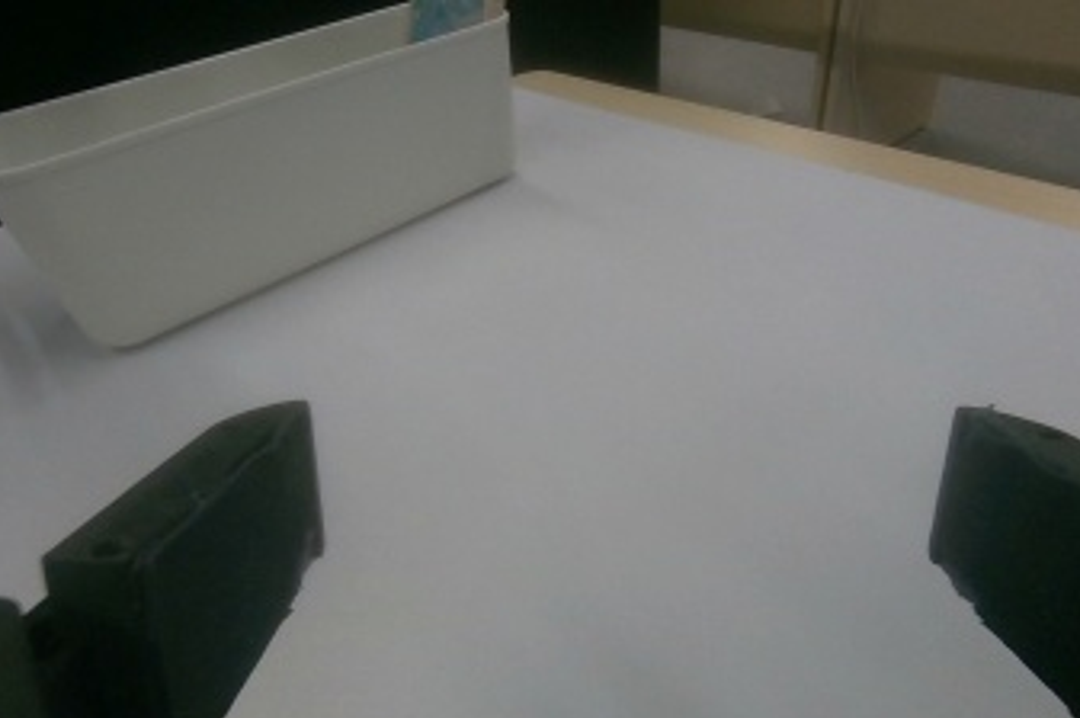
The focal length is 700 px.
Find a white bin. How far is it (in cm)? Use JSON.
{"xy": [181, 184], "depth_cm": 31.4}
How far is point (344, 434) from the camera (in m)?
0.279
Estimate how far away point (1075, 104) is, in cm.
211.8
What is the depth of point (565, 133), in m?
0.503
